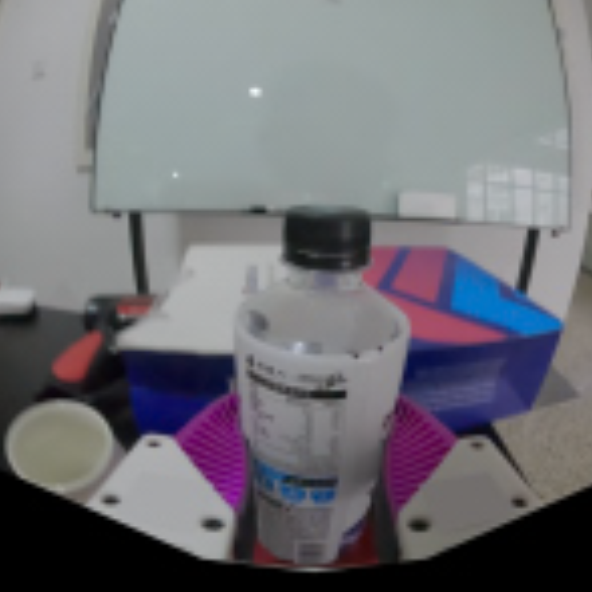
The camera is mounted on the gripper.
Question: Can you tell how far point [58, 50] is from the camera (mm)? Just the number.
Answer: 888

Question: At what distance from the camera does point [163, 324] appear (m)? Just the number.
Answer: 0.309

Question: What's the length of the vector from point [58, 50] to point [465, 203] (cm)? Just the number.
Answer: 157.3

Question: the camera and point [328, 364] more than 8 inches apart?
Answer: nope

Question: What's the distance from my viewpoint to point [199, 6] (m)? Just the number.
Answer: 0.579

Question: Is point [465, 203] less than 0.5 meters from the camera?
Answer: nope

